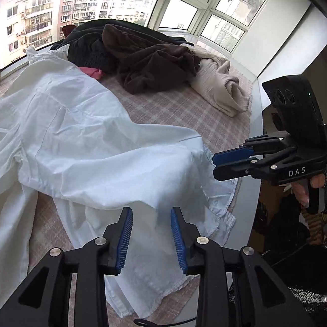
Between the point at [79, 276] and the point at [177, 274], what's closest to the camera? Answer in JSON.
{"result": "point at [79, 276]"}
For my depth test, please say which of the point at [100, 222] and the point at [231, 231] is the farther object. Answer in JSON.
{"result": "point at [231, 231]"}
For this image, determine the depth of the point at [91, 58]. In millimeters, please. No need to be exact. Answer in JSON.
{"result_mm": 275}
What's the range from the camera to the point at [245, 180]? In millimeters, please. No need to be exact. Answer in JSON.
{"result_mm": 307}
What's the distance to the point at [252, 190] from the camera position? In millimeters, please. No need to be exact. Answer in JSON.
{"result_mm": 302}
